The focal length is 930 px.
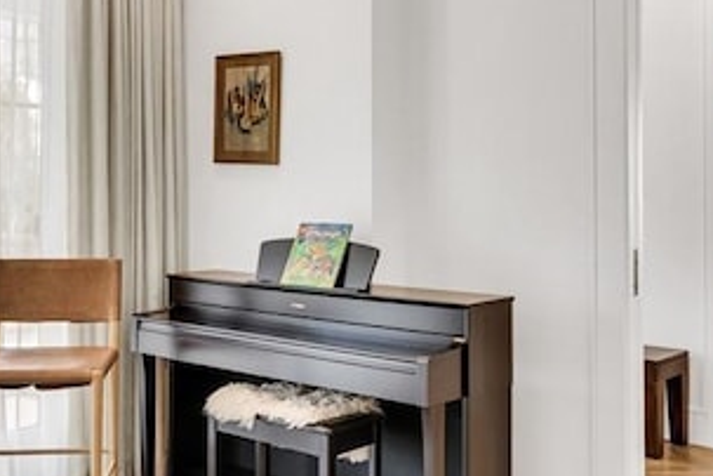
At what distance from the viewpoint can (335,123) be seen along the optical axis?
144 inches

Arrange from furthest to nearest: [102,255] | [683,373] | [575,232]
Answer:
[683,373]
[102,255]
[575,232]

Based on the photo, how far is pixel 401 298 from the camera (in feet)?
10.4

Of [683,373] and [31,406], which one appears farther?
[683,373]

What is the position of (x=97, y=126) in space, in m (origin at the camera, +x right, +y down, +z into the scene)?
(-1.08, -0.47, 3.83)

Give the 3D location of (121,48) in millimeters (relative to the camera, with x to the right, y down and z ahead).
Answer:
(-1010, -813, 3912)

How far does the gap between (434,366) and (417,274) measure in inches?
34.0

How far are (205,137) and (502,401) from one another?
1812 mm

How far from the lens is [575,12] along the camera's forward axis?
322 cm

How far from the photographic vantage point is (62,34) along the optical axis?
378cm

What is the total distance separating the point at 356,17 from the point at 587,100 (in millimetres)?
948

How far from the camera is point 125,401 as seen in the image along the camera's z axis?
4010mm

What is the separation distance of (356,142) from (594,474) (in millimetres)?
1470

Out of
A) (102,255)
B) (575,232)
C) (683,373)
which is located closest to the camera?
(575,232)

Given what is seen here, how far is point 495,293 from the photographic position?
11.4 ft

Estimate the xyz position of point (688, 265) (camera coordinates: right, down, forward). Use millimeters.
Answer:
(1717, 135, 4859)

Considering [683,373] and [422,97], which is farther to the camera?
[683,373]

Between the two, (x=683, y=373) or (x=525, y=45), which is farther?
(x=683, y=373)

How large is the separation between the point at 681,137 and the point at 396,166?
195 cm

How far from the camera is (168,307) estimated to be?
156 inches

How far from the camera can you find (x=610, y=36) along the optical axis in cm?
314

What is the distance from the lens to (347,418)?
10.3 feet

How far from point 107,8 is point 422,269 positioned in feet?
5.69
